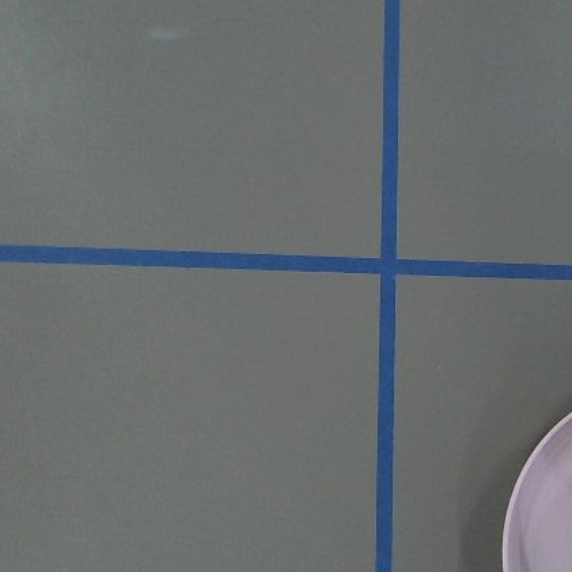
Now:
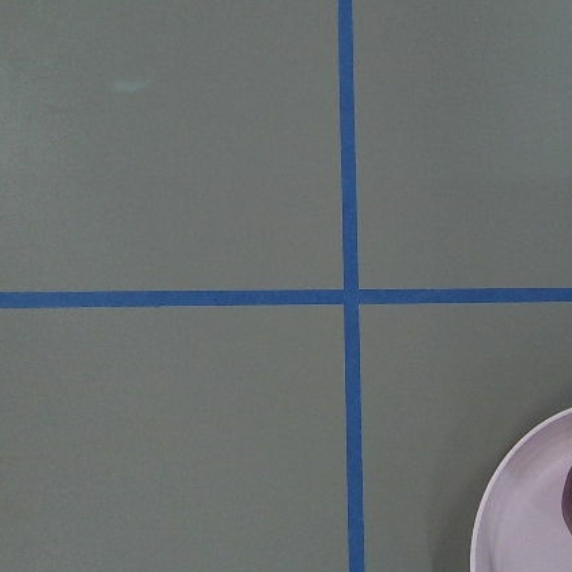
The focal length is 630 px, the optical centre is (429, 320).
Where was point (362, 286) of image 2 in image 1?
[399, 255]
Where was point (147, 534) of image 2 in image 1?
[171, 502]
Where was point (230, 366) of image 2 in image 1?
[261, 332]
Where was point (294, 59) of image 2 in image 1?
[337, 14]
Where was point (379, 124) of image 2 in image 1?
[424, 87]
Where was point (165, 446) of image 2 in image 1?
[191, 412]
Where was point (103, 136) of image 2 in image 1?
[137, 87]
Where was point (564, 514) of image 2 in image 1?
out of view
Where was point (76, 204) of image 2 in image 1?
[107, 157]
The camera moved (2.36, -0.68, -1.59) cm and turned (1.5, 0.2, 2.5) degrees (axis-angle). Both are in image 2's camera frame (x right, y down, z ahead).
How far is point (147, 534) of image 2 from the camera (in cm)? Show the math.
Same point in image 1: (171, 502)
Lens distortion: small
With the camera's turn undone = (171, 502) rotated by (-1.5, -0.2, -2.5) degrees = (175, 532)
Shift in x = 175 - 147 = 28 px
Pixels from centre = 175 - 429 = -254 px
Depth = (focal length × move right - pixels from centre × move ahead) / shift = (630 × 2.36 - (-254) × (-1.59)) / 28 = (1486.8 - 403.86) / 28 = 1082.94 / 28 = 38.7 cm
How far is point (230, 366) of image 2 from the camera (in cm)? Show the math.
Same point in image 1: (261, 332)
Lens distortion: small
With the camera's turn undone = (261, 332) rotated by (-1.5, -0.2, -2.5) degrees = (260, 356)
Shift in x = 260 - 230 = 30 px
Pixels from centre = 260 - 429 = -169 px
Depth = (focal length × move right - pixels from centre × move ahead) / shift = (630 × 2.36 - (-169) × (-1.59)) / 30 = (1486.8 - 268.71) / 30 = 1218.09 / 30 = 40.6 cm
